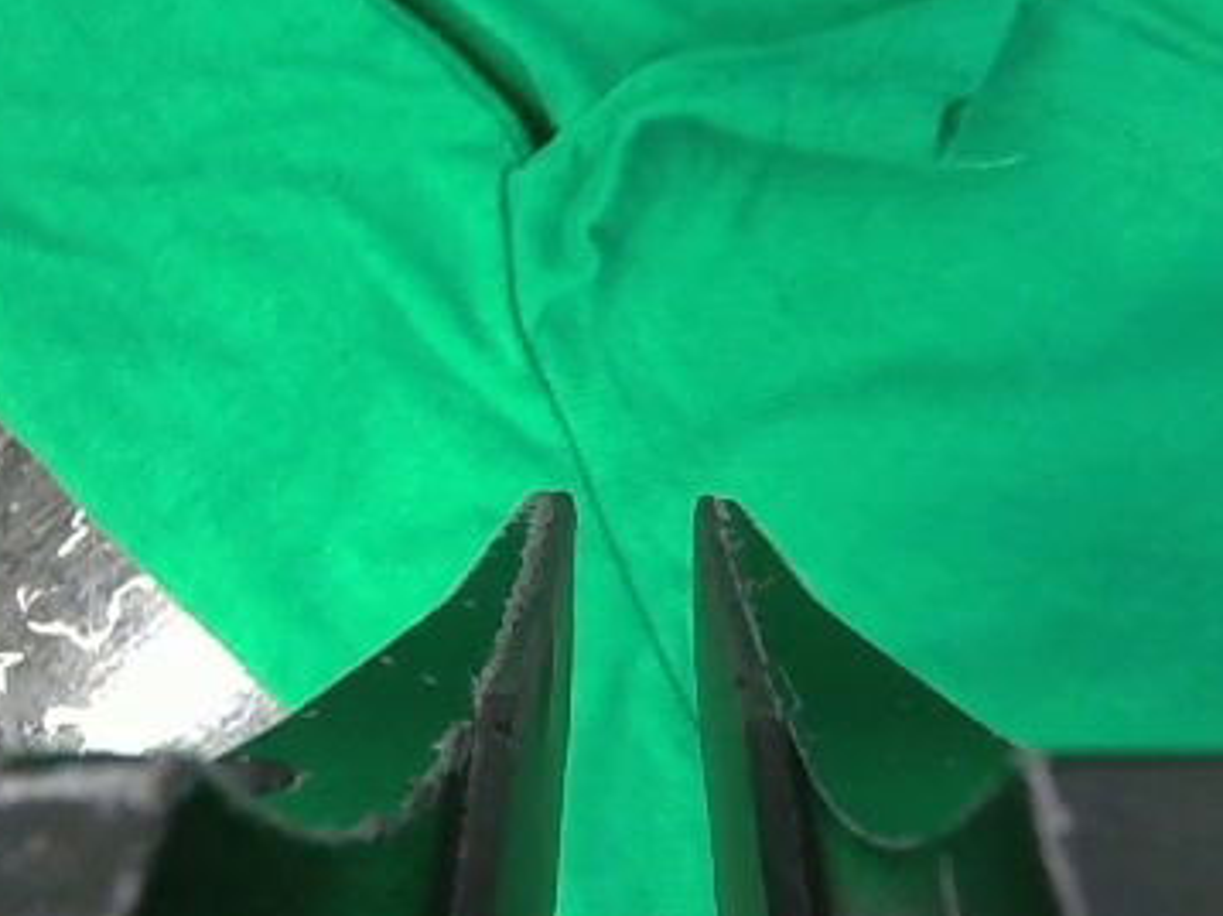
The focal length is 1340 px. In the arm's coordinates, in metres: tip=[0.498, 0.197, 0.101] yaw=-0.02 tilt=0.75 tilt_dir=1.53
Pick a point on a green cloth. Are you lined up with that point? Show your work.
Green cloth: at (421, 22)
Spot straight below the gripper: (630, 407)
Gap right in the picture ≈ -0.034 m
Gap up in the picture ≈ 0.066 m
Picture right, in the arm's axes = (cos(yaw), sin(yaw)) = (cos(-0.02), sin(-0.02)) = (1.000, -0.020)
Picture up, in the arm's axes = (-sin(yaw), cos(yaw)) = (0.020, 1.000)
Move = gap right · picture right + gap up · picture up = -0.034 · (1.000, -0.020) + 0.066 · (0.020, 1.000) = (-0.033, 0.067) m
Goal = tip + move = (0.498, 0.197) + (-0.033, 0.067) = (0.465, 0.264) m
Distance to move = √((-0.033)² + 0.067²) = 0.075 m
Lined up (within 0.02 m)? 0.075 ≥ 0.02, so no
